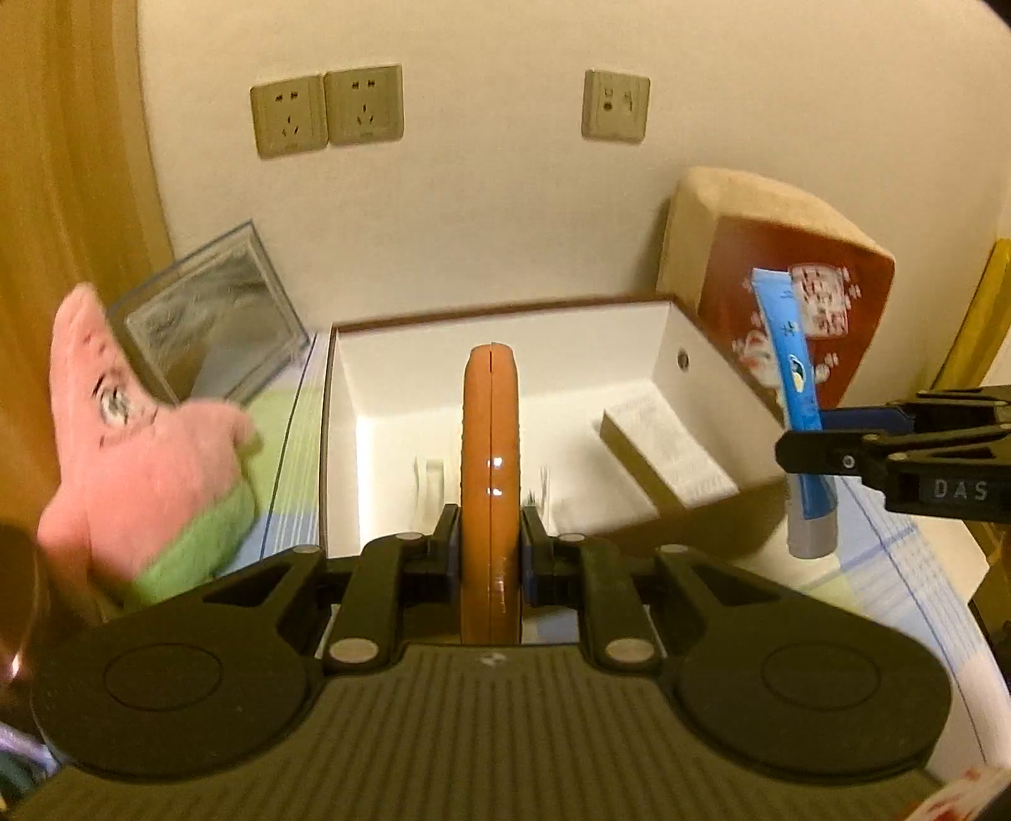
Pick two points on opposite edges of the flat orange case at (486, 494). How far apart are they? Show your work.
Real span ≈ 1.7 cm
Edges: (460, 494), (520, 494)
Apparent span = 520 − 460 = 60 px
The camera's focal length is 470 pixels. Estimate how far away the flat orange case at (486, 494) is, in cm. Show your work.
Depth = focal length × real span ÷ apparent span = 470 × 1.7 ÷ 60 = 13.3 cm
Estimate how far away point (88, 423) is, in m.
0.24
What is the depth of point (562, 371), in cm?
49.0
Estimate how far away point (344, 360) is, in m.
0.42
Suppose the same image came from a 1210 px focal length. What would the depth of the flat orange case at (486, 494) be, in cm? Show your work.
Depth = focal length × real span ÷ apparent span = 1210 × 1.7 ÷ 60 = 34.3 cm
